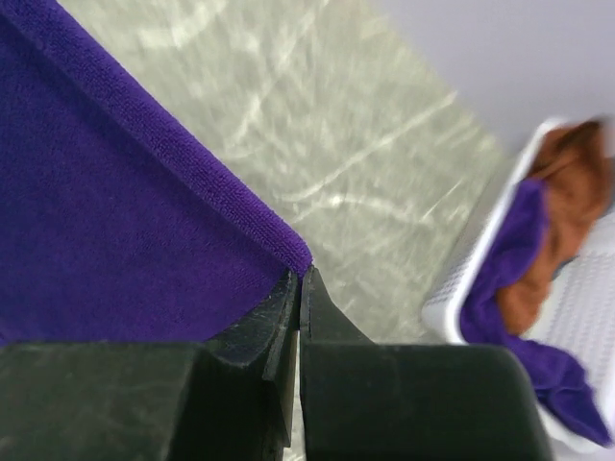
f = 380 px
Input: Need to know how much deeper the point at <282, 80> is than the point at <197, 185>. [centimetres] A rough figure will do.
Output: 35 centimetres
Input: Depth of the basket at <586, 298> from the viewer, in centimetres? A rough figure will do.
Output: 55 centimetres
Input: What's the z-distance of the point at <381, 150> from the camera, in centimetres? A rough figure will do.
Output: 52 centimetres
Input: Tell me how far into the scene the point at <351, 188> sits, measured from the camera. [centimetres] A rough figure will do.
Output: 49 centimetres
